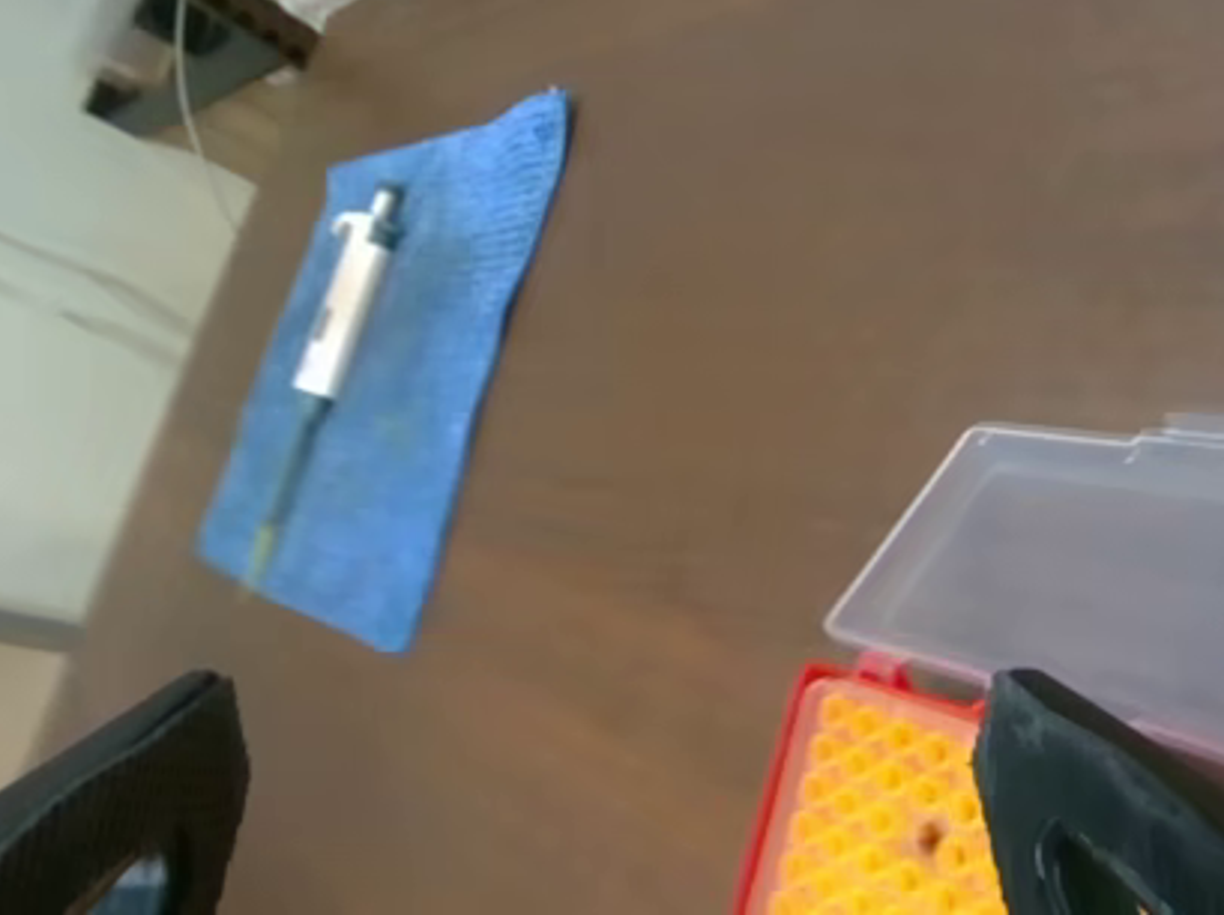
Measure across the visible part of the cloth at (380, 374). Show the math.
True span ≈ 30.5 cm
Edge pixels: (296, 609), (468, 131)
Span in pixels = √((468 − 296)² + (609 − 131)²) = 508 px
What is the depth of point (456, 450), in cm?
49.8
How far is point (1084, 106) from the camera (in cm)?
30.8
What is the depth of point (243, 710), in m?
0.570
